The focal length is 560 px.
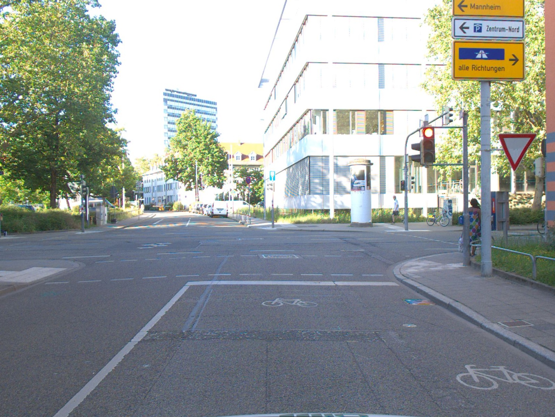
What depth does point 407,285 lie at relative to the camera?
1124 centimetres

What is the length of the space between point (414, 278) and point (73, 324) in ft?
22.5

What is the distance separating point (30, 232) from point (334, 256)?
24.2m

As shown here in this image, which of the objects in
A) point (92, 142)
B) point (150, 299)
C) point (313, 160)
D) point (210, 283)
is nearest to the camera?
point (150, 299)

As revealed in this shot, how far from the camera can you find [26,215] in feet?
120

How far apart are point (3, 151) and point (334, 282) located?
2957 centimetres

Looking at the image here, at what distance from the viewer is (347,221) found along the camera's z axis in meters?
39.9

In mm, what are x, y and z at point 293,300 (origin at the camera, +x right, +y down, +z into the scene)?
(262, 1446, 9224)

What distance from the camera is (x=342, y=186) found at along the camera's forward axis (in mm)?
47338

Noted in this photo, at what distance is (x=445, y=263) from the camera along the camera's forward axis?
13922 mm

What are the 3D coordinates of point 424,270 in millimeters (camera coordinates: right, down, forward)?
(3431, 1381, 12942)

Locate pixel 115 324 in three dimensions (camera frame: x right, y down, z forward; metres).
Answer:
(-2.19, 1.49, 7.63)

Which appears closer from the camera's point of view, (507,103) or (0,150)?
(0,150)

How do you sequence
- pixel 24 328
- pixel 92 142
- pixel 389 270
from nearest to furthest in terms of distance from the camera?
pixel 24 328 → pixel 389 270 → pixel 92 142

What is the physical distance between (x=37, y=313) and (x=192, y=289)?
104 inches

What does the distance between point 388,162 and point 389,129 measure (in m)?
2.72

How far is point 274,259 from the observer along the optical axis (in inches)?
620

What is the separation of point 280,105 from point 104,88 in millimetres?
33912

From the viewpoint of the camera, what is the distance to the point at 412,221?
3935cm

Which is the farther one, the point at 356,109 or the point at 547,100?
the point at 356,109

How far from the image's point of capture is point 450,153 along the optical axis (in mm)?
37501

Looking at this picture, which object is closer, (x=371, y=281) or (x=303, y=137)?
(x=371, y=281)

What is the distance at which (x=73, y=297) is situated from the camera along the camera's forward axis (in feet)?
33.6
